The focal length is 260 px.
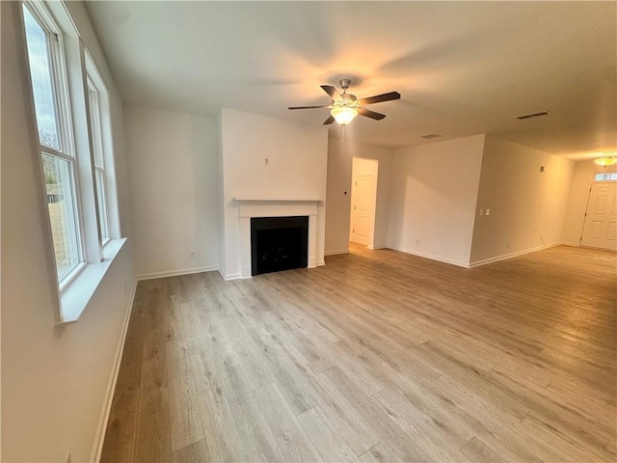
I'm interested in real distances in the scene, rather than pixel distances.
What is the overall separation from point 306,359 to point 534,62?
320cm

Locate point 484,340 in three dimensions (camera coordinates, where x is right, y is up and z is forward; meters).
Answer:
(1.70, -1.06, 2.49)

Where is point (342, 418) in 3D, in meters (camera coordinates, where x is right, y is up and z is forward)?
(0.21, -1.16, 1.60)

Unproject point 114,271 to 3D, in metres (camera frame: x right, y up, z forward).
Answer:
(-1.63, -0.34, 2.16)

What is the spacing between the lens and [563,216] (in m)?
7.64

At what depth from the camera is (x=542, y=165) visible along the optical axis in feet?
20.1

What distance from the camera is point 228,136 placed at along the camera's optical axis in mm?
3738

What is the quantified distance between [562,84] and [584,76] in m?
0.18

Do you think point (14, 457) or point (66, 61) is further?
point (66, 61)

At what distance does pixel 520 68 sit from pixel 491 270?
370 centimetres

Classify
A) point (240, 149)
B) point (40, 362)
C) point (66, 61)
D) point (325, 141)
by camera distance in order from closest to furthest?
1. point (40, 362)
2. point (66, 61)
3. point (240, 149)
4. point (325, 141)

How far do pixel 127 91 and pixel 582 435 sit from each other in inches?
199

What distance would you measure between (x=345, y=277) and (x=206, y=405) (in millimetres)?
2916

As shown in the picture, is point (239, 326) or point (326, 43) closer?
point (326, 43)

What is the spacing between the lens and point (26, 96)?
2.88ft

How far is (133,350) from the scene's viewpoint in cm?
221

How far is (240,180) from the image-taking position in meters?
3.93

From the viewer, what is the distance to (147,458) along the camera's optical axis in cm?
133

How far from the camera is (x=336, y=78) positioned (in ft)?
8.50

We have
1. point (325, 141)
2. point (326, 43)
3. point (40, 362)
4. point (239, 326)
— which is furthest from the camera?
point (325, 141)

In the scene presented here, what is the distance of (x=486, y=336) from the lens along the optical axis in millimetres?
2580

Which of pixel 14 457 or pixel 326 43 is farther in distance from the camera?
pixel 326 43

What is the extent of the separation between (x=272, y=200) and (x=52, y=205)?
287 centimetres
